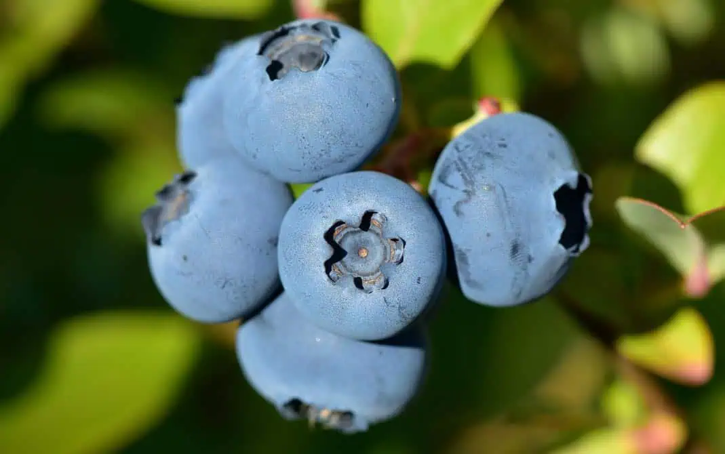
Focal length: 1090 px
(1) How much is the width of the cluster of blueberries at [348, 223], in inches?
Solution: About 1.5 inches
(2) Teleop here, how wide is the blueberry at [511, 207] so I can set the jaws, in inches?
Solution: About 0.6 inches
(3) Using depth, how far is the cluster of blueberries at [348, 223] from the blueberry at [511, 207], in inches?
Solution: About 0.6 inches
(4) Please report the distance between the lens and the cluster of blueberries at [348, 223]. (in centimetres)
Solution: About 8.8 centimetres
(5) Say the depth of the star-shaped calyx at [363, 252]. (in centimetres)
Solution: About 8.8 centimetres
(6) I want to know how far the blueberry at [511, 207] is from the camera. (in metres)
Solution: About 0.091 metres
